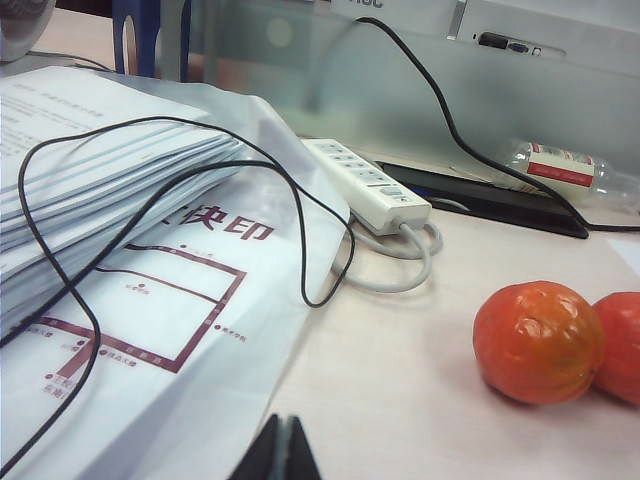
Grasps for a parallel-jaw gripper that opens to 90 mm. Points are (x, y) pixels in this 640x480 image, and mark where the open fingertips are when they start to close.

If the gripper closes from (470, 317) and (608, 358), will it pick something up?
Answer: Yes

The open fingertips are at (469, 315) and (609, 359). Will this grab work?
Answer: Yes

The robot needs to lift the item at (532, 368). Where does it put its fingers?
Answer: [[469, 319], [608, 359]]

